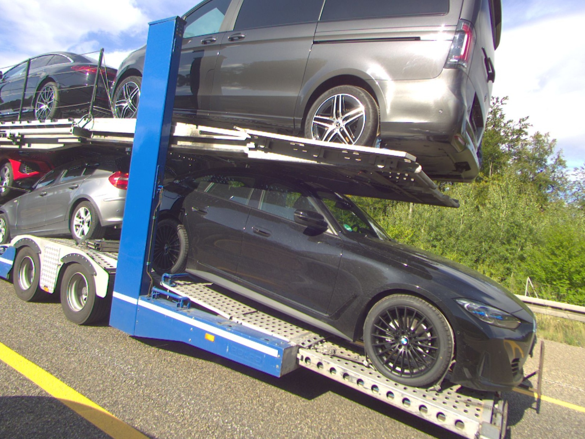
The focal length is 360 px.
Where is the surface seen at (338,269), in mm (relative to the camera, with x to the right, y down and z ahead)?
(378, 398, 2941)

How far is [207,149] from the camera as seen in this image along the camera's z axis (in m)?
3.73

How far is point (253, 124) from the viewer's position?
3.94 m

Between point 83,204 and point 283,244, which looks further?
point 83,204

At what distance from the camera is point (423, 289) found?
2.65 metres

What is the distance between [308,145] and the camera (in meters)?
3.15

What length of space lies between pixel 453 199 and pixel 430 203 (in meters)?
0.71

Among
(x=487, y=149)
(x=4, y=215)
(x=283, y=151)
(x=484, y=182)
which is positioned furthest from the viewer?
(x=4, y=215)

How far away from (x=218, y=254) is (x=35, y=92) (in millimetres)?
4648

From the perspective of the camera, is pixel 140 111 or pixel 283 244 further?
pixel 140 111

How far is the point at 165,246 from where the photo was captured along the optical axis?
3.76 metres

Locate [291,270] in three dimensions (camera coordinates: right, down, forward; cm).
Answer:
(-1, 45, 325)

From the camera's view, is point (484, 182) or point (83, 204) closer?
point (484, 182)

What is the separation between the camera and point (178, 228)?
13.3 ft

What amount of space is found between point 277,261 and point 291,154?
0.94 meters

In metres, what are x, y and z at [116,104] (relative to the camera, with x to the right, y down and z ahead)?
(-2.64, -1.67, 5.57)

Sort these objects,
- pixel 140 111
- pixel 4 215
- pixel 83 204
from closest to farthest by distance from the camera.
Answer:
pixel 140 111 < pixel 83 204 < pixel 4 215

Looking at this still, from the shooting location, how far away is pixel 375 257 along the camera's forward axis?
116 inches

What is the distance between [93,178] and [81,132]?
85cm

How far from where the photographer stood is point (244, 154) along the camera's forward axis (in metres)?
3.49

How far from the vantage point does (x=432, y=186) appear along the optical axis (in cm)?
330

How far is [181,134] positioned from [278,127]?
1013 millimetres

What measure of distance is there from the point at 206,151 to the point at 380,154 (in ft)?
6.25
